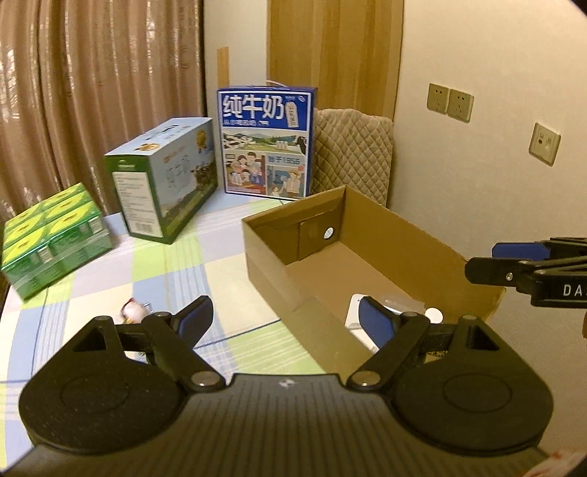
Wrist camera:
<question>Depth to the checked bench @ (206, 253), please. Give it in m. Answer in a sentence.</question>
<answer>The estimated depth of the checked bench @ (206, 253) from the camera is 0.534 m.</answer>
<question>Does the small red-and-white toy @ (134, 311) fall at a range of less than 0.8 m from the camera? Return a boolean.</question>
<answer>true</answer>
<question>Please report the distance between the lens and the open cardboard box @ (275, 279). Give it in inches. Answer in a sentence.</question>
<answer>In this image, the depth of the open cardboard box @ (275, 279) is roughly 14.2 in.</answer>
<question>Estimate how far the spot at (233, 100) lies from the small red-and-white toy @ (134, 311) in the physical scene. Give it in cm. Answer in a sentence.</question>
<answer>Measured in 3D, the distance from the small red-and-white toy @ (134, 311) to the spot at (233, 100) is 48.7 cm.</answer>
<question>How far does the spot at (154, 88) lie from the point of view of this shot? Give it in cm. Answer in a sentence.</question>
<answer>From the lens, the spot at (154, 88) is about 111.7 cm away.</answer>
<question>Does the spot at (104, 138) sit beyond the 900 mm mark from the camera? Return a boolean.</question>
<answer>true</answer>
